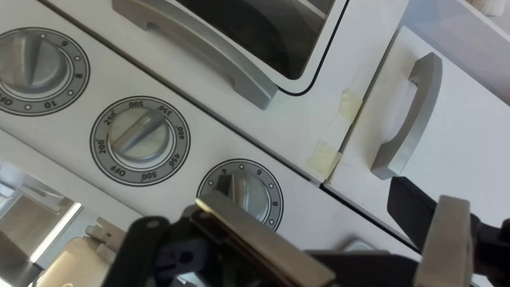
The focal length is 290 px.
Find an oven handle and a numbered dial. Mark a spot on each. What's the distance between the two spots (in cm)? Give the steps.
Oven handle: pixel (395, 150), depth ≈ 20.4 cm
Numbered dial: pixel (140, 130), depth ≈ 16.6 cm
Gap across the image ≈ 16.3 cm
Depth gap = 20.4 − 16.6 = 3.8 cm
Total distance = √(gap across the image² + depth gap²) = √(16.3² + 3.8²) = 16.7 cm
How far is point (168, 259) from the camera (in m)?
0.10
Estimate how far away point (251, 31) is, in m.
0.26
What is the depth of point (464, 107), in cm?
25.9
